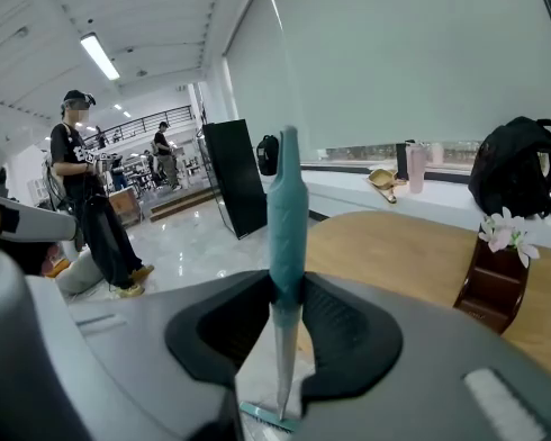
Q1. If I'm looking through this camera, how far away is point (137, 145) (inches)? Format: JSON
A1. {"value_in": 165}

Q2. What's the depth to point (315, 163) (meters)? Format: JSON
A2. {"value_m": 1.63}

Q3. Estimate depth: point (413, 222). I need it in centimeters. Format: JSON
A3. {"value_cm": 44}

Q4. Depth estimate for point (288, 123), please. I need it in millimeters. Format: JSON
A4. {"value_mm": 1523}

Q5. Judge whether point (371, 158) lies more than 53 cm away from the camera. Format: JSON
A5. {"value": true}

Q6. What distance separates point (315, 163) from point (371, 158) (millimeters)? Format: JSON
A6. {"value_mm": 590}

